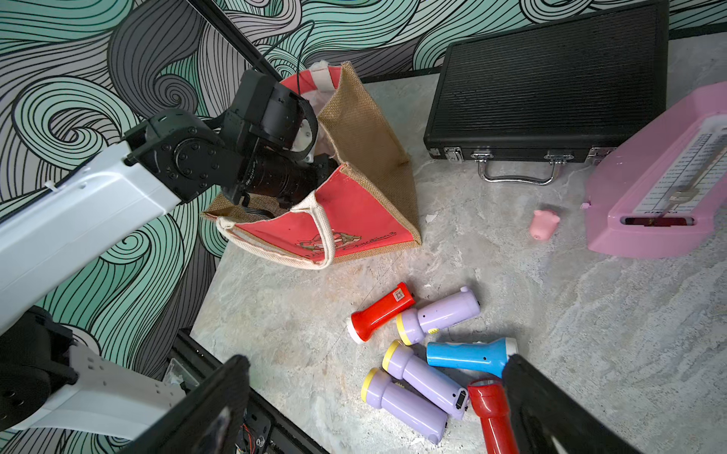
1. What are the components, in metres, of the vector that starts at the fingertips and ends at the red flashlight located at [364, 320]? Use camera axes x right, y down, z forward.
(-0.009, 0.097, 0.326)
2. Find the displacement vector from the gripper fingertips to the pink metronome, in metres, with components along the camera axes, x right, y down, z forward.
(0.264, -0.084, 0.140)
